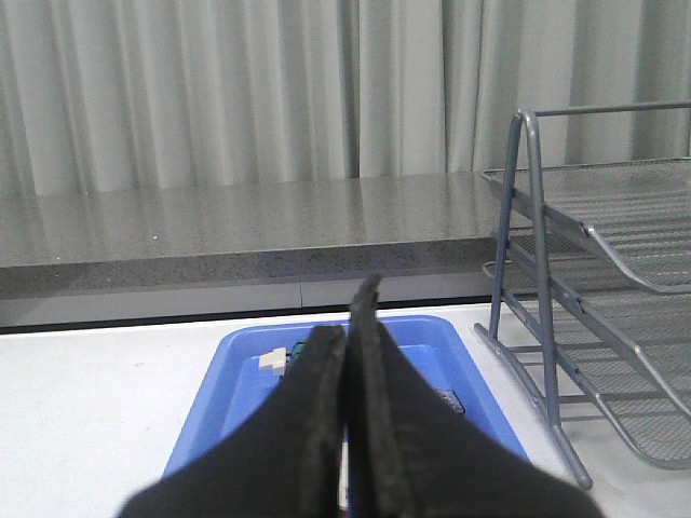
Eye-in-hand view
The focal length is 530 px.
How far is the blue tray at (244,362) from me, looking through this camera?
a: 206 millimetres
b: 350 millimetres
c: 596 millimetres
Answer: c
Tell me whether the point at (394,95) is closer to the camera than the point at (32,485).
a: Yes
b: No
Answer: b
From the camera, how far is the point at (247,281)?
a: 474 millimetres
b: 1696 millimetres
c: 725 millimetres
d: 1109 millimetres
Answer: c
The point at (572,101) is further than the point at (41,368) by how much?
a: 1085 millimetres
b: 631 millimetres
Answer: b
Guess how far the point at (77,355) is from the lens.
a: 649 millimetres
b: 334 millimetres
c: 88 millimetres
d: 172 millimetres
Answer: a
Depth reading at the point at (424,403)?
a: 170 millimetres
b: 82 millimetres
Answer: b
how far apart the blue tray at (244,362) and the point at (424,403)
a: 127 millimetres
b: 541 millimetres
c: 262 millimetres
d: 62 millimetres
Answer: b
